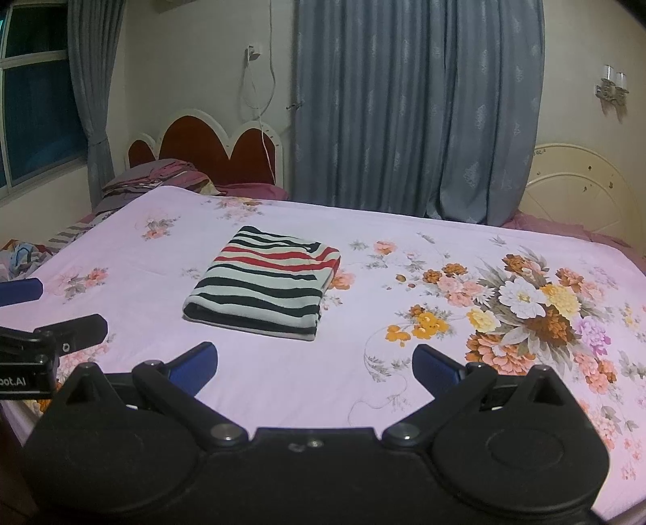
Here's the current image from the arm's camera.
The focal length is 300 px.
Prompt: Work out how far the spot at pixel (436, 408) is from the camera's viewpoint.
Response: 0.06 m

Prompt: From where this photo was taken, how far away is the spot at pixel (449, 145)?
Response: 1.52 m

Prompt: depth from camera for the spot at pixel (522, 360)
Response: 0.35 m

